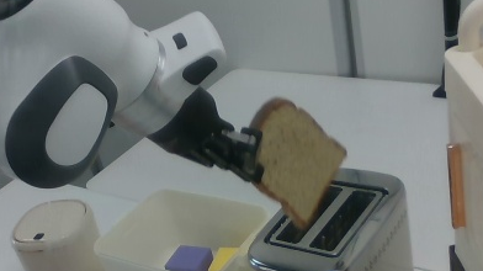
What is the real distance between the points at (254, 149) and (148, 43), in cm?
16.1
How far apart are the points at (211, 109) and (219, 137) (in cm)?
3.1
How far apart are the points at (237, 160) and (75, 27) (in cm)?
26.5
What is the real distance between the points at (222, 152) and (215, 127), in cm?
4.6
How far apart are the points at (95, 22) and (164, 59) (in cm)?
8.6
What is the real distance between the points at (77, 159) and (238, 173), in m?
0.269
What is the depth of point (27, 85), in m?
0.600
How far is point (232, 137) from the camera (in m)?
0.764
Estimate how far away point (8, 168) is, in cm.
62.4
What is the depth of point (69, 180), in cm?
64.5
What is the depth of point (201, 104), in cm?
73.4
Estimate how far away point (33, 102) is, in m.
0.599
